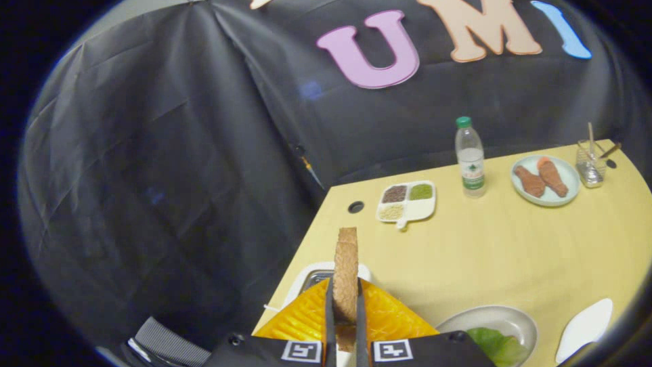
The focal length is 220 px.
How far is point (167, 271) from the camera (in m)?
0.485
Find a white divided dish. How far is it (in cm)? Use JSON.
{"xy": [419, 208], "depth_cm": 56.1}
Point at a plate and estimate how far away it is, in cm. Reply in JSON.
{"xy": [503, 318], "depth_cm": 24.2}
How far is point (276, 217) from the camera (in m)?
0.813
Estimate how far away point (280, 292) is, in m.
0.499
